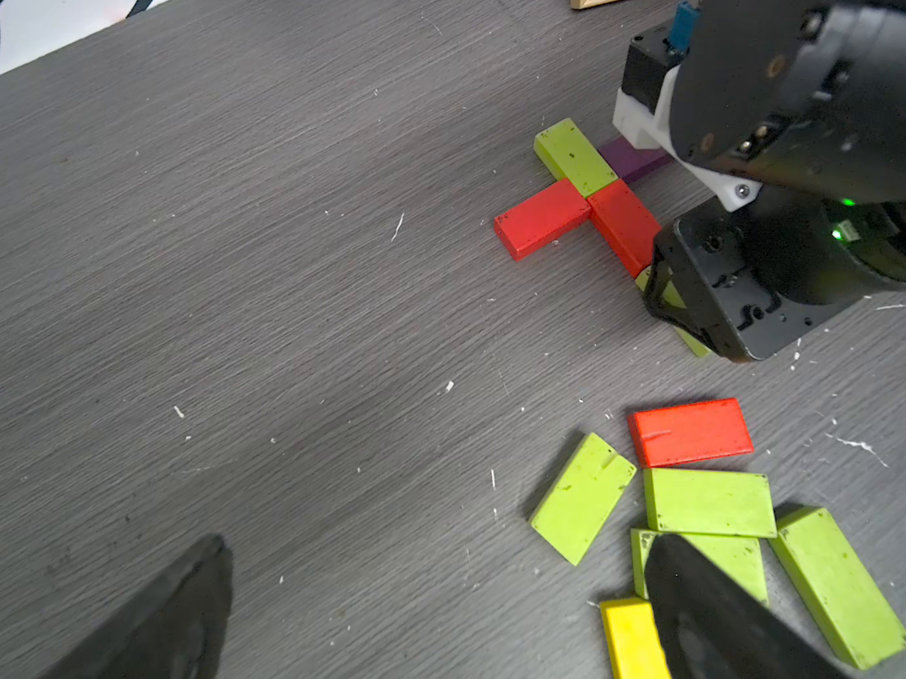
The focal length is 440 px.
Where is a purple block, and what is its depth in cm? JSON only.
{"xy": [633, 161], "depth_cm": 30.9}
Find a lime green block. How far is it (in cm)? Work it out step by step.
Position in the image: (866, 634)
Edge pixels: (807, 606), (866, 570)
Apparent size = sqrt((866 - 807)^2 + (606 - 570)^2) = 69 px
True size ≈ 3.3 cm
Depth = focal length * true size / apparent size = 440 * 3.3 / 69 = 21.0 cm
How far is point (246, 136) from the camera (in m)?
0.368
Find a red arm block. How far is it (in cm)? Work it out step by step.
Position in the image: (628, 227)
Edge pixels: (606, 240), (647, 211)
Apparent size = sqrt((647 - 606)^2 + (240 - 211)^2) = 50 px
True size ≈ 3.3 cm
Depth = focal length * true size / apparent size = 440 * 3.3 / 50 = 29.0 cm
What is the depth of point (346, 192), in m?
0.338
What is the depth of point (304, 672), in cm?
23.2
